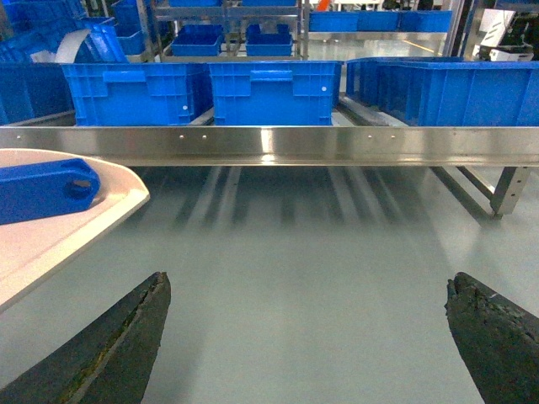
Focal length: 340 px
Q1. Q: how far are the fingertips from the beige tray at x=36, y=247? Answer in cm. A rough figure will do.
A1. 27

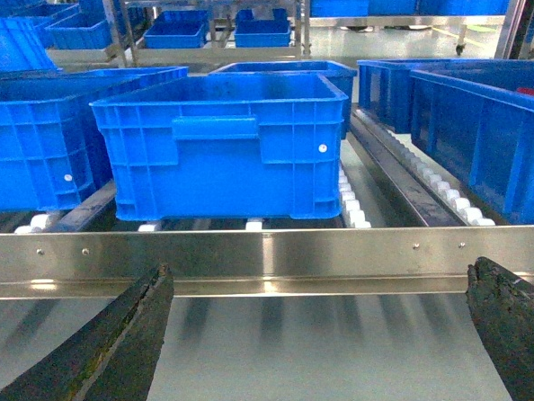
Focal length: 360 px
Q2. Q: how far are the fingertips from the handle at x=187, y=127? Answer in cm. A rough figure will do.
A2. 36

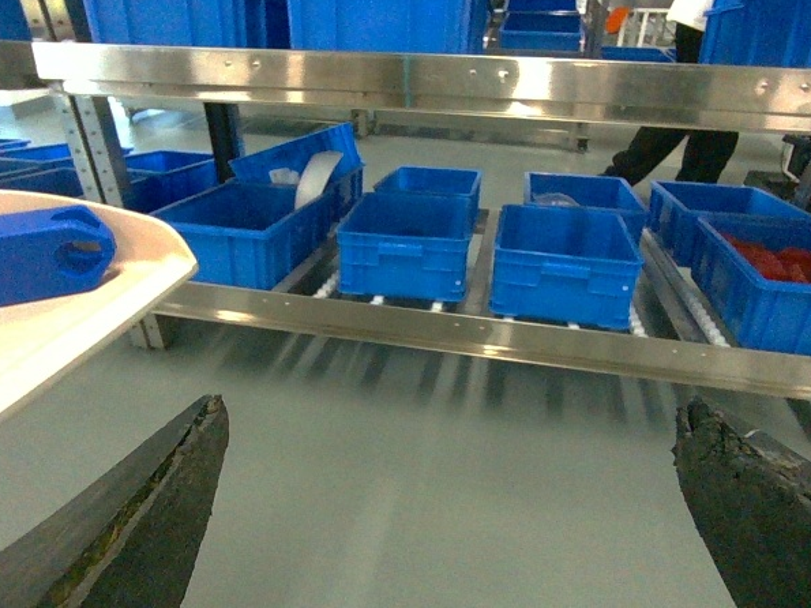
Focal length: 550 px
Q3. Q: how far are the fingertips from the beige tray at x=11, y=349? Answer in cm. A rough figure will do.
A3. 27

